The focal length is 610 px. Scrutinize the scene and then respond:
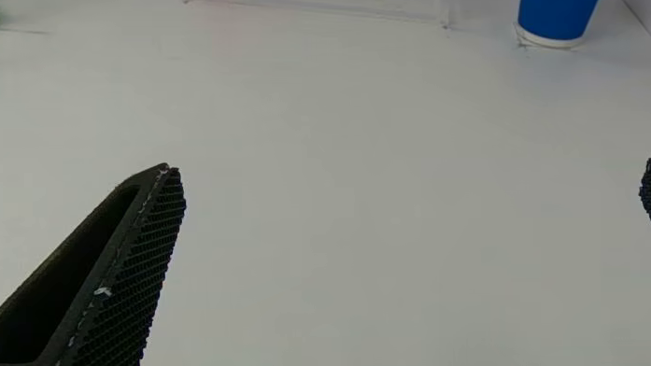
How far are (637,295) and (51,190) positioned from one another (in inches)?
12.00

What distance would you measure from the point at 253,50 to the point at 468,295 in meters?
0.276

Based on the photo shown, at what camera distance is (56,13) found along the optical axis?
51.0 centimetres

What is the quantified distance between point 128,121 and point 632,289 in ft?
0.997

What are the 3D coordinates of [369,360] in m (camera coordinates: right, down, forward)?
(0.019, 0.074, 0.251)

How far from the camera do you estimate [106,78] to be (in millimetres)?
428

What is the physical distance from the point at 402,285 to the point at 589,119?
0.729 feet

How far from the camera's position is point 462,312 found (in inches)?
10.77

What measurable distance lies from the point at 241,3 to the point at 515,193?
316 mm

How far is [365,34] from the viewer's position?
1.683 feet

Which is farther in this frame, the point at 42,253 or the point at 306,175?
the point at 306,175

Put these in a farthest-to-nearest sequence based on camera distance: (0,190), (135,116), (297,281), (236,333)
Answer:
(135,116), (0,190), (297,281), (236,333)

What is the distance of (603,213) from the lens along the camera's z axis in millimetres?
337

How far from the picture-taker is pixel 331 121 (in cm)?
39.9

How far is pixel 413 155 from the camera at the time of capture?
1.228 ft

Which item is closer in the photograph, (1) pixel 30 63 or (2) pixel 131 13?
(1) pixel 30 63

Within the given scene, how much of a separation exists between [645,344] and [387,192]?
0.151 meters

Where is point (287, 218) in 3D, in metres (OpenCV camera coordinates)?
(-0.019, 0.019, 0.320)

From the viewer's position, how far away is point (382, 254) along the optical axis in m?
0.302

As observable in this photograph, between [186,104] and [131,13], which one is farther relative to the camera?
[131,13]

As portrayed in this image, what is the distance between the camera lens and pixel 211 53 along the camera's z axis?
18.43 inches

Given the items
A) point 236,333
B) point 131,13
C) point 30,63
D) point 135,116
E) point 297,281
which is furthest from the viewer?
point 131,13

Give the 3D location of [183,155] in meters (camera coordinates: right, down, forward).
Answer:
(-0.082, -0.016, 0.362)
